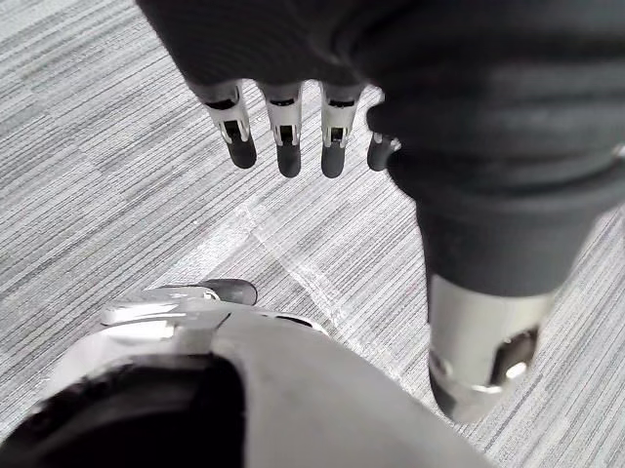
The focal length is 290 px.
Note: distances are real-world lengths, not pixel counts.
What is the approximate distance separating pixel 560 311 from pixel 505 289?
910 mm

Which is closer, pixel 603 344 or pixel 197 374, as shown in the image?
pixel 197 374

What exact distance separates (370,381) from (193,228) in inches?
19.94

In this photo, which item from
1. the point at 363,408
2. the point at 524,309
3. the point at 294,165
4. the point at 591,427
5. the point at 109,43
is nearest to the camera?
the point at 524,309

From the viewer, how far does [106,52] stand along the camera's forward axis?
579 mm

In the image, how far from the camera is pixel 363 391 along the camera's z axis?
5.11 inches

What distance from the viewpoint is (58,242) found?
0.51 m

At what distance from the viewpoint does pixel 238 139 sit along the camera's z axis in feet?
0.51

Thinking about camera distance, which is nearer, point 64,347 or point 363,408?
point 363,408

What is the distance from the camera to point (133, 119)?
22.33 inches

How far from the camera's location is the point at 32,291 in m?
0.48

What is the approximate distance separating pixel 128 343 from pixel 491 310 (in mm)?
213

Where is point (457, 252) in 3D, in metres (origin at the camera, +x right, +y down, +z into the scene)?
(0.030, 0.002, 0.066)

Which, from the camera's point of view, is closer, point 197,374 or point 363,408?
point 363,408

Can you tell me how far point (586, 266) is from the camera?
0.79 m

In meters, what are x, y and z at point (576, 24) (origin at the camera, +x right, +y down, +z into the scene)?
(0.036, -0.031, 0.041)

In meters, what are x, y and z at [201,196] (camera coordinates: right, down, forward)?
(-0.231, -0.090, 0.572)

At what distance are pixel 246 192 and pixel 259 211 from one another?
45mm

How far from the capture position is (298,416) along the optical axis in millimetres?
115

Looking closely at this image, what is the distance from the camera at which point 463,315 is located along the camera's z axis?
7.3 centimetres

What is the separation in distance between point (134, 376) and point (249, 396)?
75 millimetres

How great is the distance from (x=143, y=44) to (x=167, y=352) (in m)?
0.68

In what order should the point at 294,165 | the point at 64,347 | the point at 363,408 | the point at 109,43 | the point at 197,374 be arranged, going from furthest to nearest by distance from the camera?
the point at 109,43 → the point at 64,347 → the point at 294,165 → the point at 197,374 → the point at 363,408
